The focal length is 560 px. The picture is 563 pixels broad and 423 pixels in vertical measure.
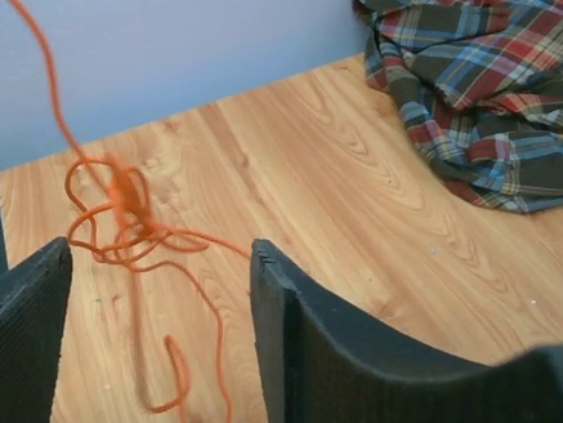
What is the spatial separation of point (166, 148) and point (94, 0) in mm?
175

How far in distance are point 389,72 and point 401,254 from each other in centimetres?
22.9

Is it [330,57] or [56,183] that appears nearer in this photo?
[56,183]

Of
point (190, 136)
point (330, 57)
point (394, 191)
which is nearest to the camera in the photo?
point (394, 191)

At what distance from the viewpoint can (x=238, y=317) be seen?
464 mm

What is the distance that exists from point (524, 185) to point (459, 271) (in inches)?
4.13

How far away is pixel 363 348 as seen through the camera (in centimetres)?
8.1

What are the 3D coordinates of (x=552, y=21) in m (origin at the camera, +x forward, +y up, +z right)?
(0.623, 0.200, 0.279)

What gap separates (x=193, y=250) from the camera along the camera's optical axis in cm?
50.8

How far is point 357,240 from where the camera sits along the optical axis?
51.7 cm

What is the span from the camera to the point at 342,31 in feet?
2.384

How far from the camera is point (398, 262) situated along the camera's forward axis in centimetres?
50.2

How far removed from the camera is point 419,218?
53.3 centimetres

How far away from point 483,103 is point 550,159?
0.276ft

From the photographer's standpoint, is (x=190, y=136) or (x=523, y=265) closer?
(x=523, y=265)

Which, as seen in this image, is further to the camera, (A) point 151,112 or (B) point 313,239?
(A) point 151,112

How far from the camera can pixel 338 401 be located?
0.243ft

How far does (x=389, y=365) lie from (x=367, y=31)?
0.718m

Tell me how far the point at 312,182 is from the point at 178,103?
8.84 inches

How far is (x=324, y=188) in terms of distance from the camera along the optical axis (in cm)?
55.8

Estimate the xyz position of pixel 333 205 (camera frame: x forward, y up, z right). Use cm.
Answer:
(54.5, 0.6, 4.6)

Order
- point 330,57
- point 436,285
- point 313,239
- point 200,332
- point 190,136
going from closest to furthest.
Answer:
point 200,332, point 436,285, point 313,239, point 190,136, point 330,57

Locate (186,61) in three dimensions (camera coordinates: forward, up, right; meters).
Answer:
(0.646, 0.180, -0.114)
